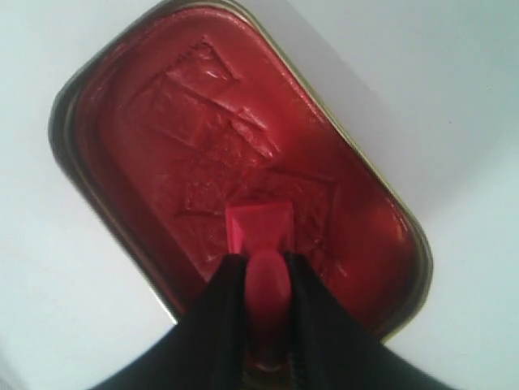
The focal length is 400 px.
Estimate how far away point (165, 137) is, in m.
0.158
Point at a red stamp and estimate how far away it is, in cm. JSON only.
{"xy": [259, 227], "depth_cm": 11.3}
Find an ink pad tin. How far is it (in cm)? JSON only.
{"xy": [163, 146], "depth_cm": 15.9}
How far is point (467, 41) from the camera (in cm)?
16.1
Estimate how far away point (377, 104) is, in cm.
16.5
